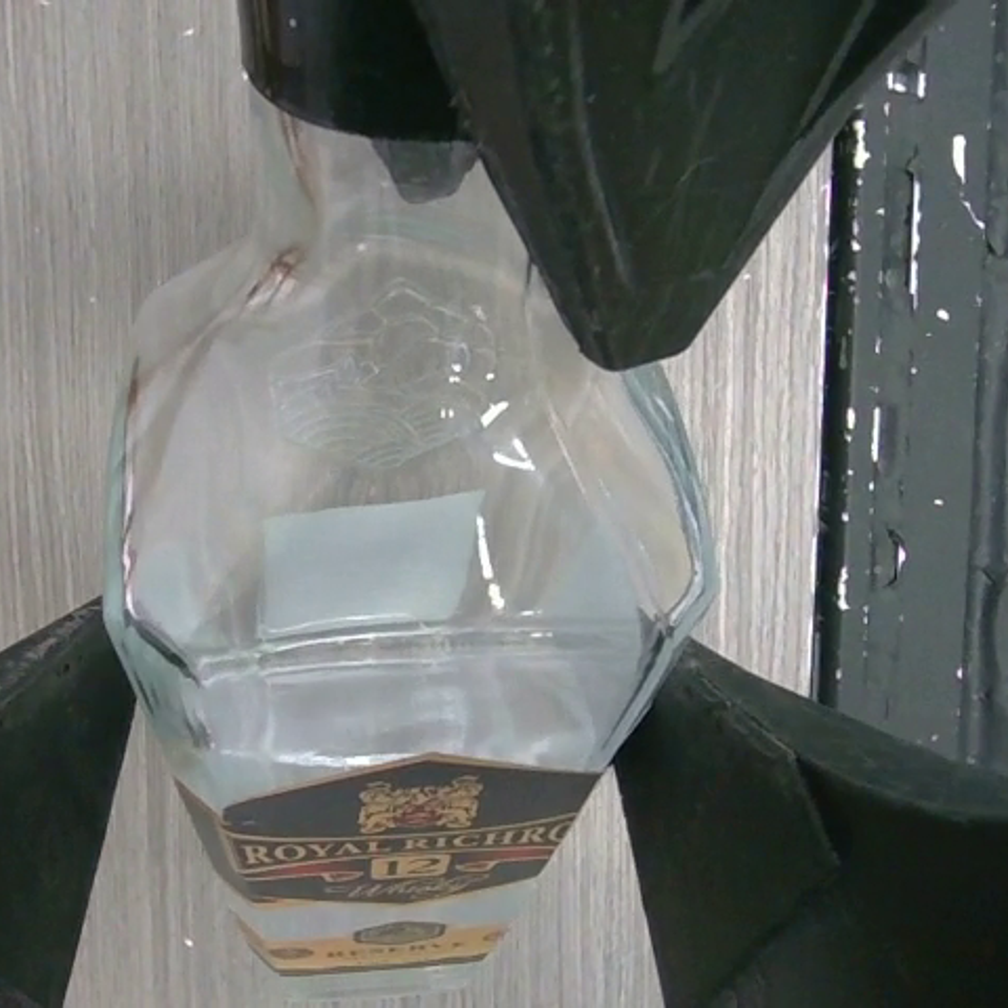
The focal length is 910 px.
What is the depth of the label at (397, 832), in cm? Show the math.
Real size ≈ 4.9 cm
Edge pixels: (208, 855), (577, 811)
Size in pixels = √((577 - 208)² + (855 - 811)²) = 372 px
Distance from the camera = focal length · real size / size in pixels = 910 · 4.9 / 372 = 12.0 cm
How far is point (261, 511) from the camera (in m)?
0.089
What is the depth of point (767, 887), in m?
0.084
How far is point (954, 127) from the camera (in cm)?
27.9
